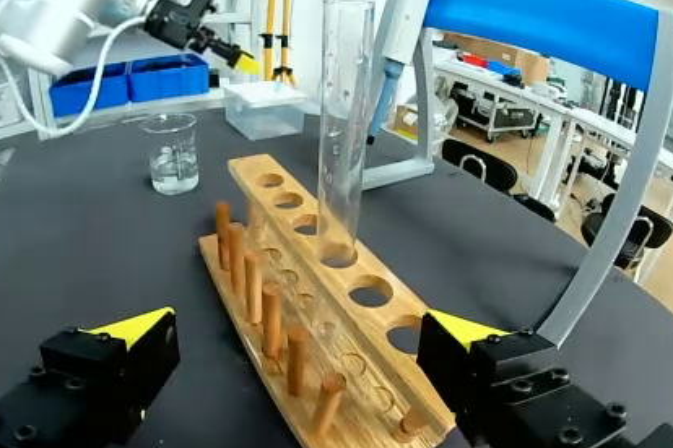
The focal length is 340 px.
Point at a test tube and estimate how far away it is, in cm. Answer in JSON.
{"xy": [347, 17], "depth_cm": 11.8}
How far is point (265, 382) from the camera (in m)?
0.185
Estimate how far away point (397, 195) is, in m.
0.406
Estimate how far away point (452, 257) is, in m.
0.307
